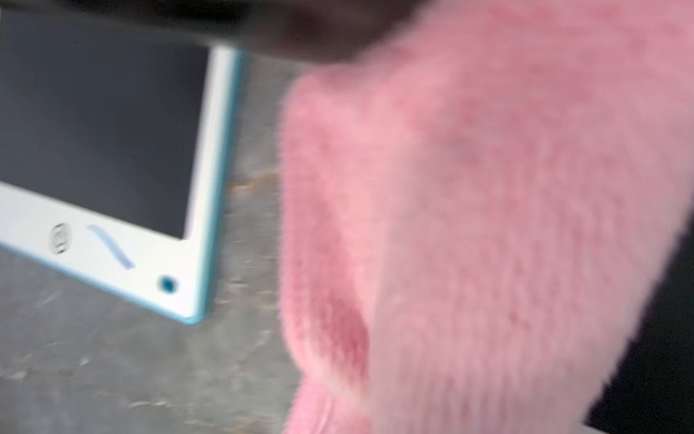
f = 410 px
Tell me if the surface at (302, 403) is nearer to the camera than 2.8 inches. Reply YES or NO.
NO.
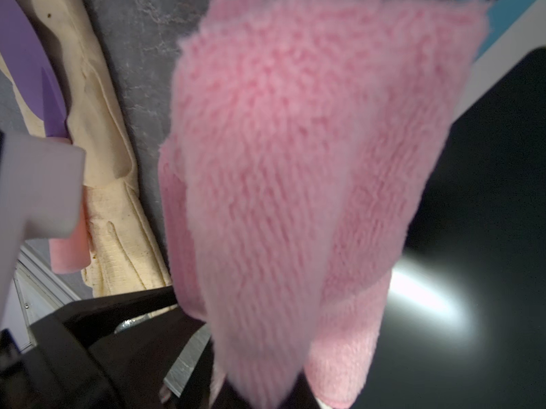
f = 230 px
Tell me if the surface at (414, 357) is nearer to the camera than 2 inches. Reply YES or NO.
NO.
